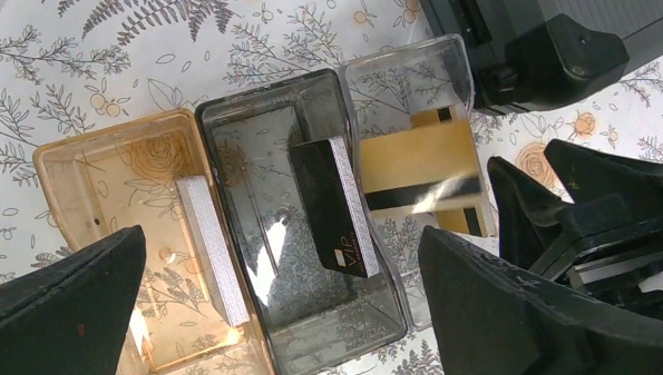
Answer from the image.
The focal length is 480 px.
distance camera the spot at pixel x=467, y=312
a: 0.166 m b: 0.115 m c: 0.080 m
b
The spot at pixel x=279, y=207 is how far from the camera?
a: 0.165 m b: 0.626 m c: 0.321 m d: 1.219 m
c
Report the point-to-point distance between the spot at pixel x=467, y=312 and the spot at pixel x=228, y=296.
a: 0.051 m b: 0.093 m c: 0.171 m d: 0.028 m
c
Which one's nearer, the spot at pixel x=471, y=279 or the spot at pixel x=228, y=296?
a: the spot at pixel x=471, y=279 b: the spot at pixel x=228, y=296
a
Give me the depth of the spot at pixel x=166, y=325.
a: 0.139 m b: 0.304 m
b
